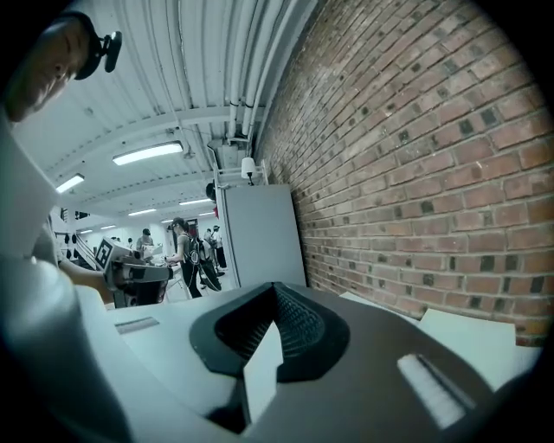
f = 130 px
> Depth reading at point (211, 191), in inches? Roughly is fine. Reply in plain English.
The distance from the camera to point (211, 191) comes out to 52 inches.
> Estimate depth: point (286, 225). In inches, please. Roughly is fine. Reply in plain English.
Point (286, 225) appears at a camera distance of 38 inches.
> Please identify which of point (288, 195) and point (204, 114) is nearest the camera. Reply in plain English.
Of point (288, 195) and point (204, 114), the one in front from the camera's view is point (288, 195).
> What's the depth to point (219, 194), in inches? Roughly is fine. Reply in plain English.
Point (219, 194) sits 32 inches from the camera.
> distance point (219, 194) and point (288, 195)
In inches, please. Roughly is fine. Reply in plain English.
The direct distance between point (219, 194) and point (288, 195) works out to 20 inches.
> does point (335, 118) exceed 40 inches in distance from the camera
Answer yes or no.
No.
